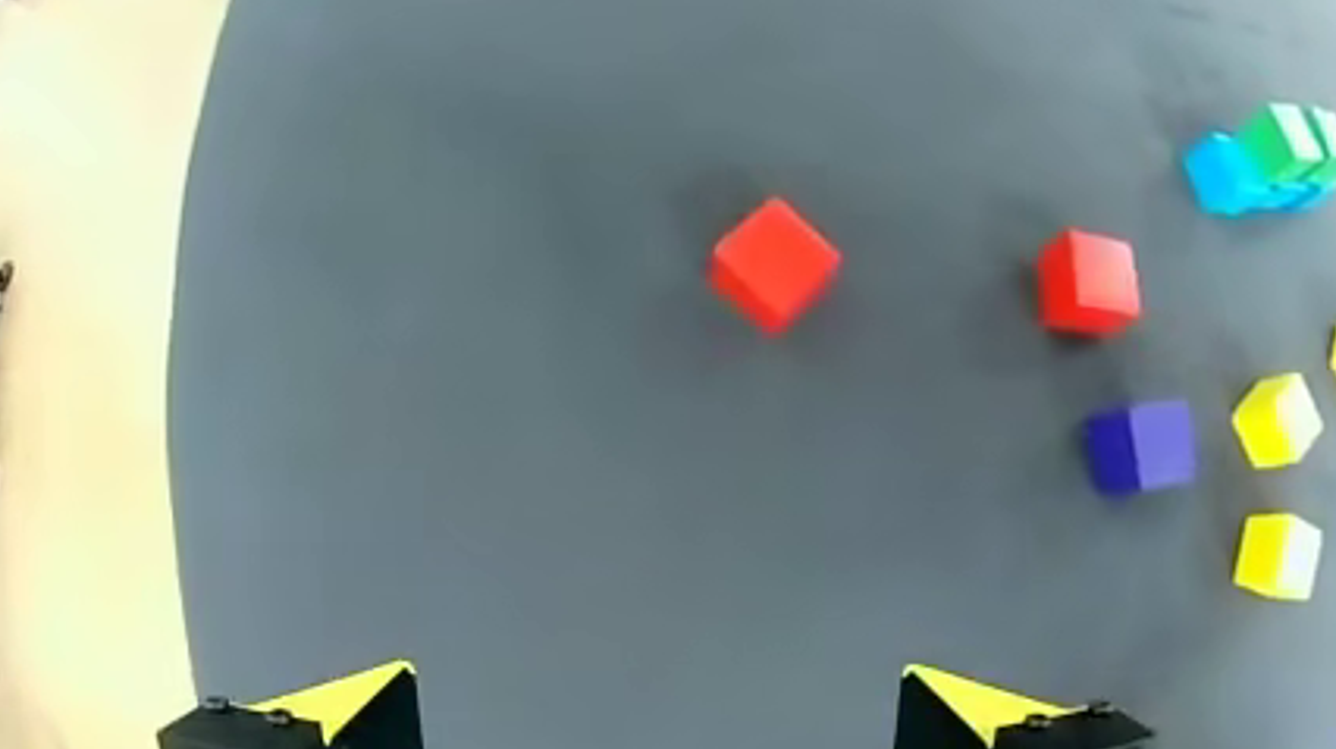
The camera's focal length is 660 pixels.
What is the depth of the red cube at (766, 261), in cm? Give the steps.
Real span ~ 3.7 cm
Endpoints: (732, 227), (812, 306)
Span in the image = sqrt((812 - 732)**2 + (306 - 227)**2) = 112 px
Distance = focal length * real span / span in the image = 660 * 3.7 / 112 = 21.8 cm
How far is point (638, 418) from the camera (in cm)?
23.1
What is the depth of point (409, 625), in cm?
22.7
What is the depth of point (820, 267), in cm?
20.4
